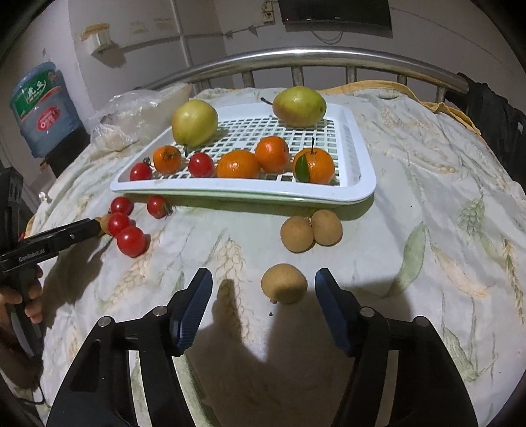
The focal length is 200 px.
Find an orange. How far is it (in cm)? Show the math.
Pixel: (273, 156)
Endpoints: (255, 154), (289, 154)
Apparent size = 289 - 255 = 34 px
Physical size ≈ 3.4 cm
Depth = focal length · physical size / apparent size = 200 · 3.4 / 34 = 20.0 cm
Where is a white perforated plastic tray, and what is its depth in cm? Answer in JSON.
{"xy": [245, 123], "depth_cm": 32.1}
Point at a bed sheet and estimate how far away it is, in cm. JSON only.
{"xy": [419, 232], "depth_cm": 13.6}
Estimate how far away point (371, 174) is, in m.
0.15
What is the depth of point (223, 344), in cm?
11.0
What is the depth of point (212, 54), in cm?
102.7
